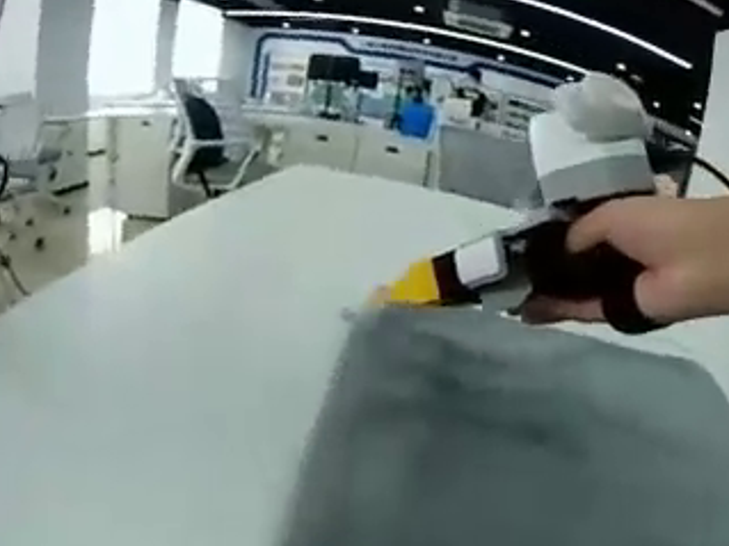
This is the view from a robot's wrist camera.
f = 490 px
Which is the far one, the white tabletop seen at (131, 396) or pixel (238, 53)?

It's pixel (238, 53).

